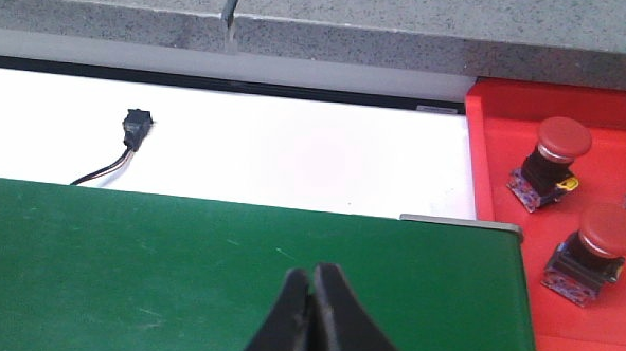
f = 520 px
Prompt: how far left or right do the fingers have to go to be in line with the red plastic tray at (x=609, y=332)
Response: Measured sideways from the fingers, the position of the red plastic tray at (x=609, y=332) is 20.3 centimeters right.

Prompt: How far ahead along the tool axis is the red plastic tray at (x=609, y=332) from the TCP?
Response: Measured along the approach axis, the fingertips are short of the red plastic tray at (x=609, y=332) by 20.2 centimeters.

